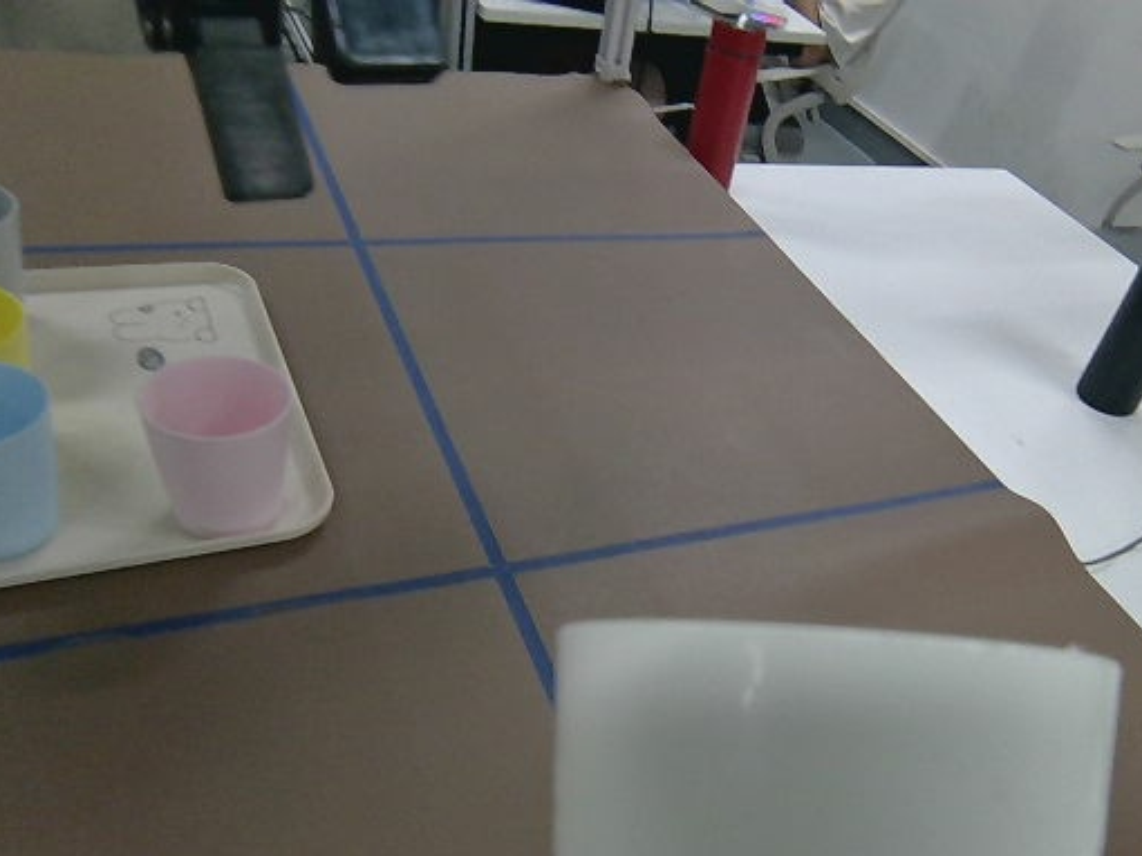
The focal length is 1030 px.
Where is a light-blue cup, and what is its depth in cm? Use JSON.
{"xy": [23, 514], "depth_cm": 53.1}
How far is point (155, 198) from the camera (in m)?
0.848
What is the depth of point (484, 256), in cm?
88.8
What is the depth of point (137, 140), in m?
0.916
